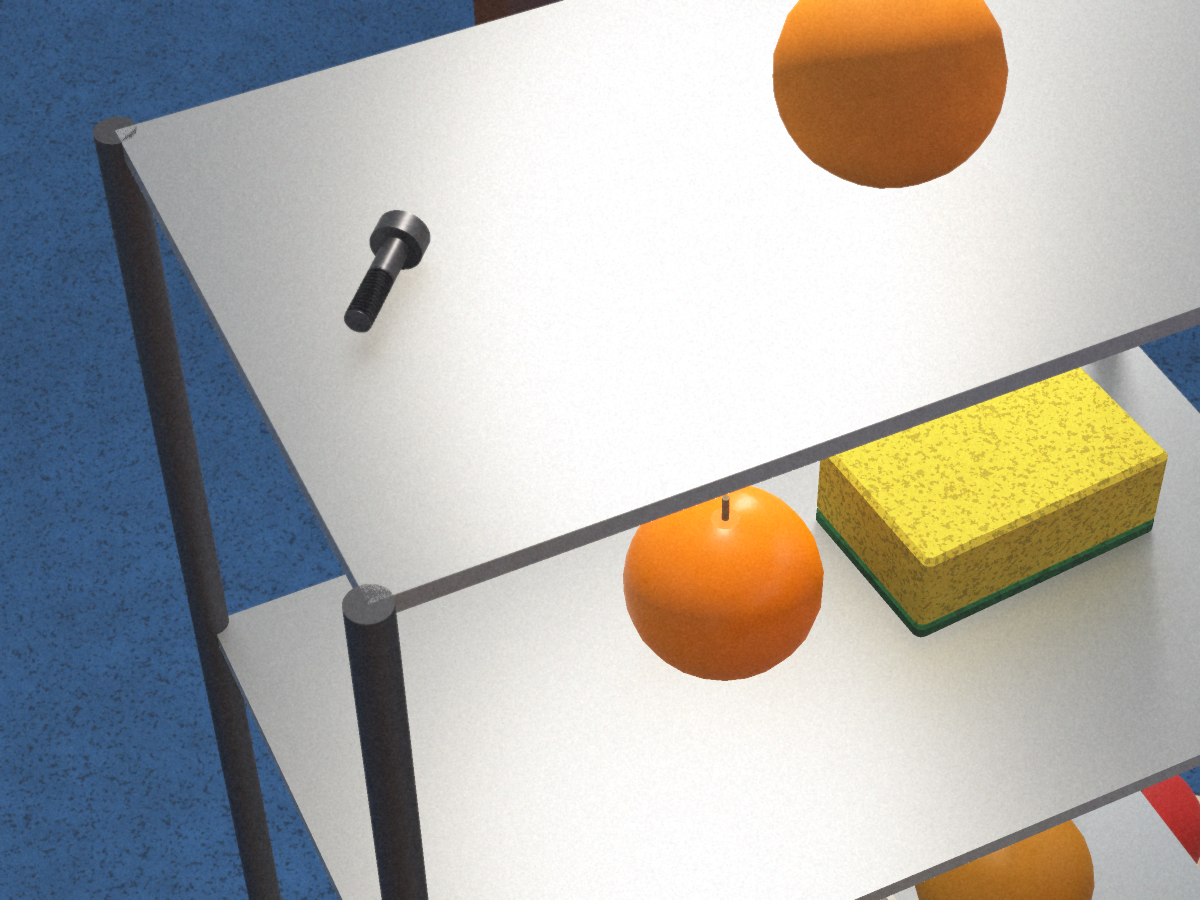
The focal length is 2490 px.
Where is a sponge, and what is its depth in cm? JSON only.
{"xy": [991, 498], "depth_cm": 86.7}
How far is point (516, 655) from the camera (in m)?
0.874
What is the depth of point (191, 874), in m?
2.415
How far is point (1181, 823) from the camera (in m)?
1.291
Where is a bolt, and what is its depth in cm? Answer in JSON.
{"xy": [392, 255], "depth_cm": 67.0}
